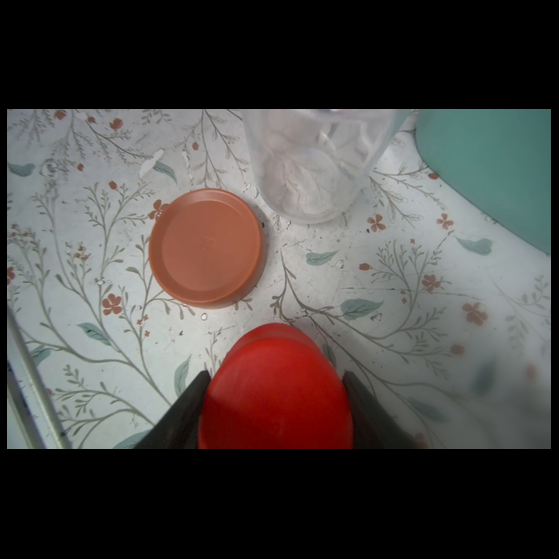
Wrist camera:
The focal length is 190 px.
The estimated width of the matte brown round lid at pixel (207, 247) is 8.2 cm.
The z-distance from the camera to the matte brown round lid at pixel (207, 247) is 13.5 cm.
